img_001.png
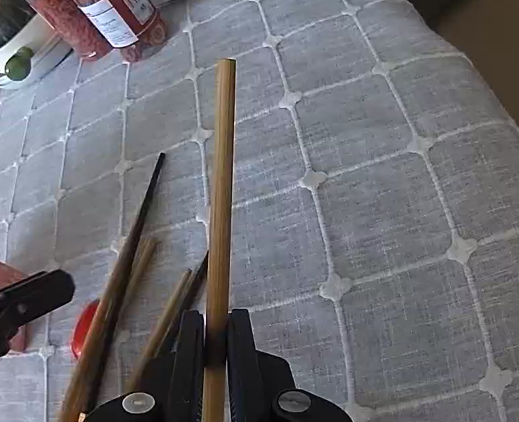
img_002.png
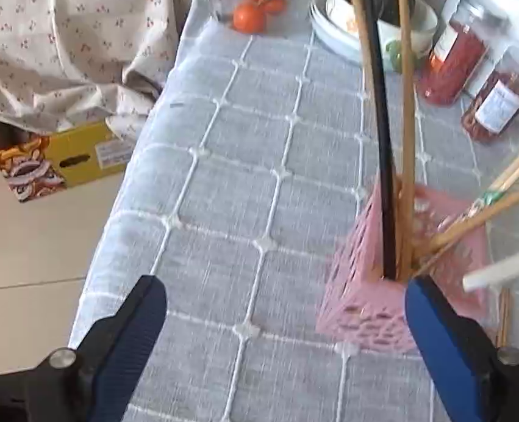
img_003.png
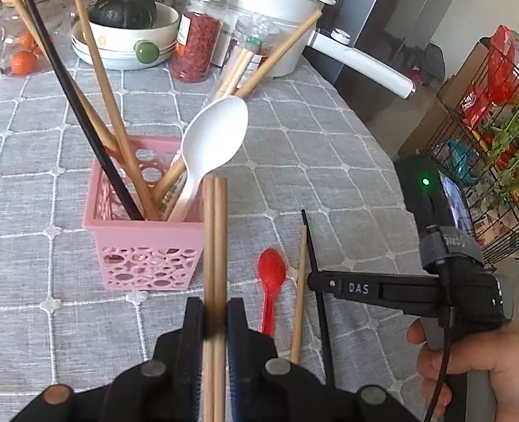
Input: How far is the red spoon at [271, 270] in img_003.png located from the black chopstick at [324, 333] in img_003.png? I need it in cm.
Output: 7.5 centimeters
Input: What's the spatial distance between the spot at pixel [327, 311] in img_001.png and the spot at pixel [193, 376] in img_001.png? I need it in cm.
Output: 13.7 centimeters
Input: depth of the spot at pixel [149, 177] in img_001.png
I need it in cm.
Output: 30.4 centimeters
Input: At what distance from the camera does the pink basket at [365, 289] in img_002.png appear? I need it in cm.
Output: 18.1 centimeters
